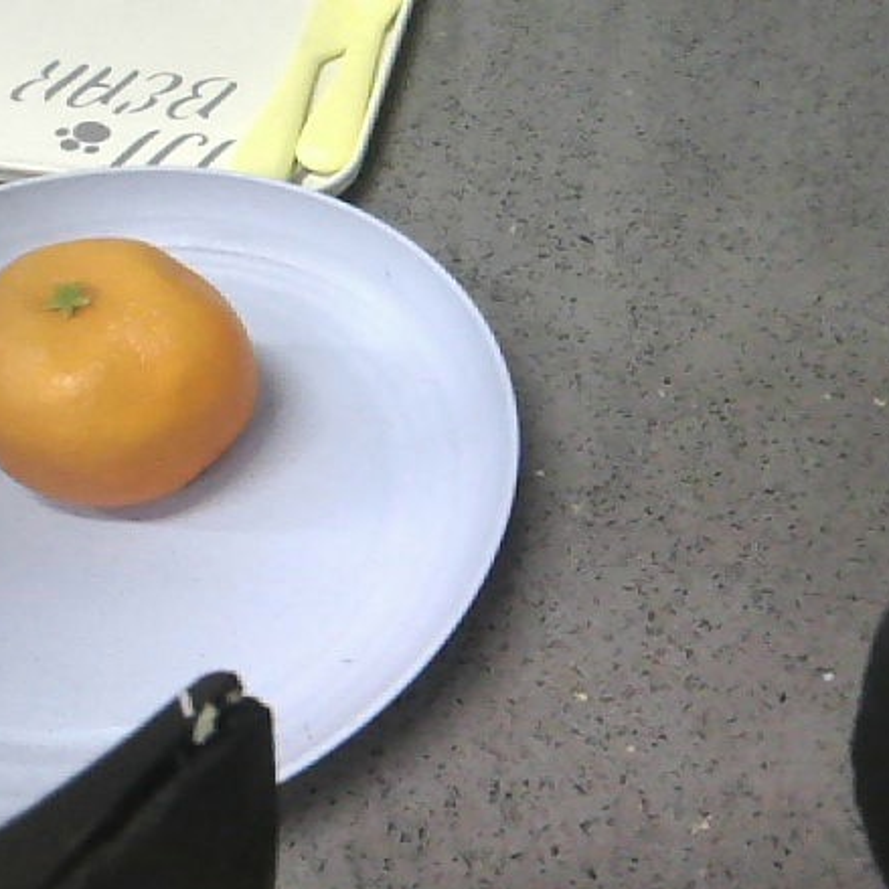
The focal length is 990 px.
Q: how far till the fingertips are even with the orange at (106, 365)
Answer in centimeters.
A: 14.1 centimeters forward.
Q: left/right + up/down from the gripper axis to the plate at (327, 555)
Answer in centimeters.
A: Shift 6.4 centimeters to the left and 5.3 centimeters down.
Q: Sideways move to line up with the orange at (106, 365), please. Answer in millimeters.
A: 111 millimeters to the left, roughly.
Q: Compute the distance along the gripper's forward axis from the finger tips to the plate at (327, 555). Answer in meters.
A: The plate at (327, 555) is 0.156 meters ahead.
